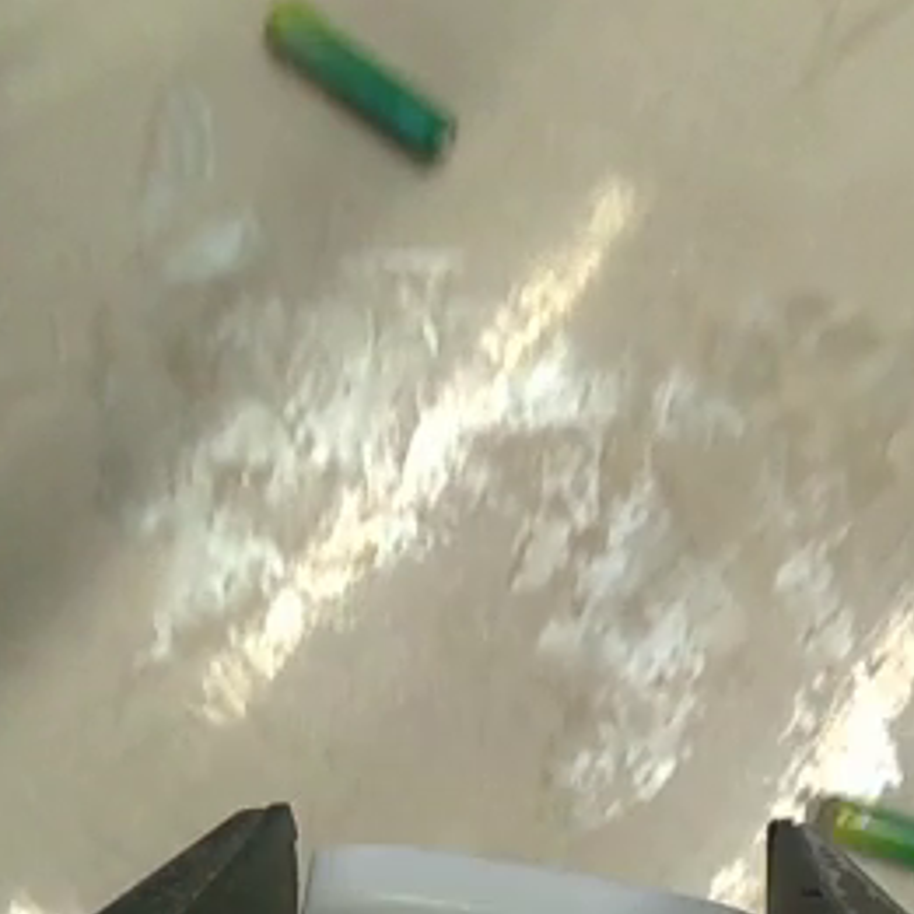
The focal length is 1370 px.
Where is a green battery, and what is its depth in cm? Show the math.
Position in the image: (313, 47)
Edge pixels: (271, 14), (445, 149)
Size in pixels = sqrt((445 - 271)**2 + (149 - 14)**2) = 220 px
Actual size ~ 4.4 cm
Depth = focal length * actual size / size in pixels = 1370 * 4.4 / 220 = 27.4 cm
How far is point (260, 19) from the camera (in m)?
0.28
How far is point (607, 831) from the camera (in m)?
0.27
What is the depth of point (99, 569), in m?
0.26
